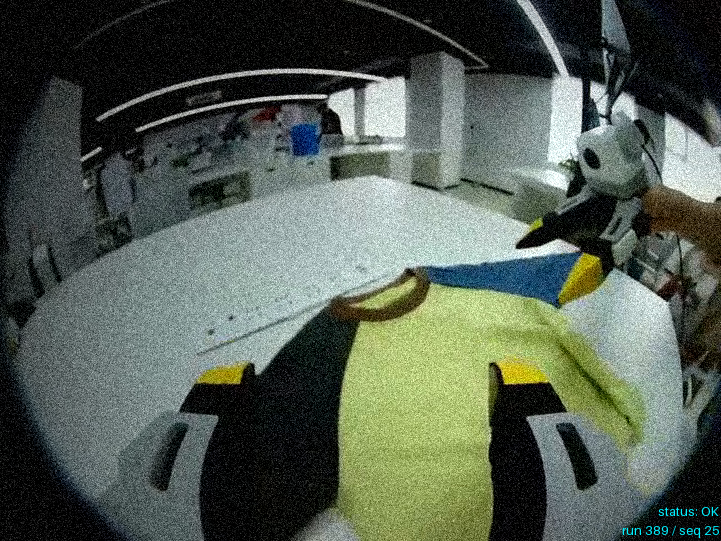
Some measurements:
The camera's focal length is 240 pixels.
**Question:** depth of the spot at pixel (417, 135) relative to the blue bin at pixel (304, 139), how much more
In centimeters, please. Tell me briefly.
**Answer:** About 177 centimetres.

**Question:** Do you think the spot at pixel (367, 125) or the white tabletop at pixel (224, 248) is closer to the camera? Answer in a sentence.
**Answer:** The white tabletop at pixel (224, 248) is in front.

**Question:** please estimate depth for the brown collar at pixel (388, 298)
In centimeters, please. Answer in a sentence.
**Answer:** The depth is 30 centimetres.

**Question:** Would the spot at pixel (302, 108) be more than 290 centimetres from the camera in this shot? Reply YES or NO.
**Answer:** YES

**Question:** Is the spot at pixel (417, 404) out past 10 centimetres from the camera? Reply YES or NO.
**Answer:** YES

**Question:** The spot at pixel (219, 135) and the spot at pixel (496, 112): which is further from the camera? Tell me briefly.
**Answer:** Farther: the spot at pixel (219, 135)

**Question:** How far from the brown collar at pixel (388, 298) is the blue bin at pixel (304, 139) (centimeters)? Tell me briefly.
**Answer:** Around 234 centimetres.

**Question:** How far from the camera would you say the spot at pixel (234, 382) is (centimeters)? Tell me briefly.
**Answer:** 8 centimetres, roughly.

